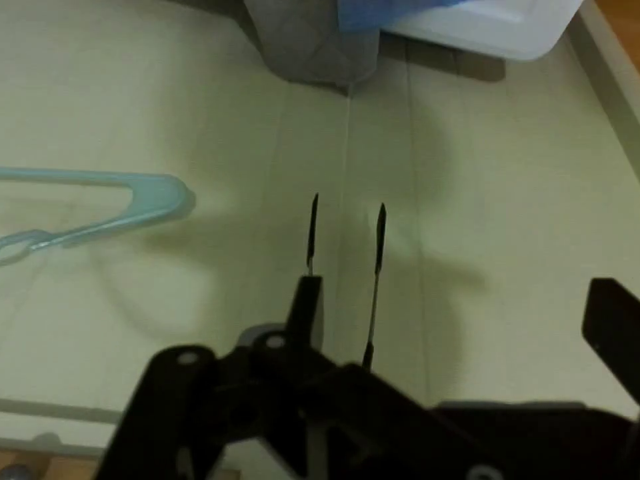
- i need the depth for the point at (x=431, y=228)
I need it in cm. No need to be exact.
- approximately 54 centimeters
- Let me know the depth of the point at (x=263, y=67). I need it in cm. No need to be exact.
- approximately 68 centimeters
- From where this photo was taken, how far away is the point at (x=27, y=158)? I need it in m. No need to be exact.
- approximately 0.50 meters
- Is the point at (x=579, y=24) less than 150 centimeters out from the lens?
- yes
